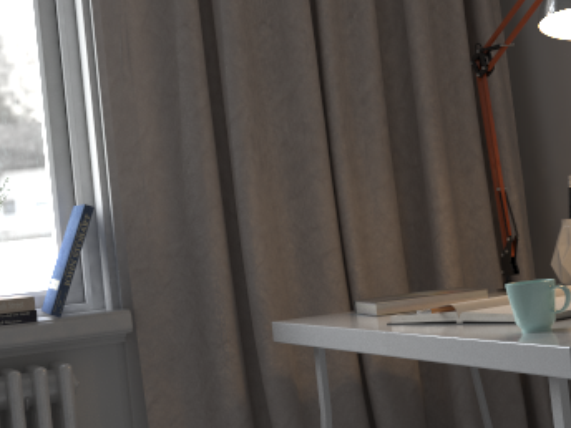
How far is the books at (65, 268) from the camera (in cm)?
285.6
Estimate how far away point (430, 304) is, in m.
2.61
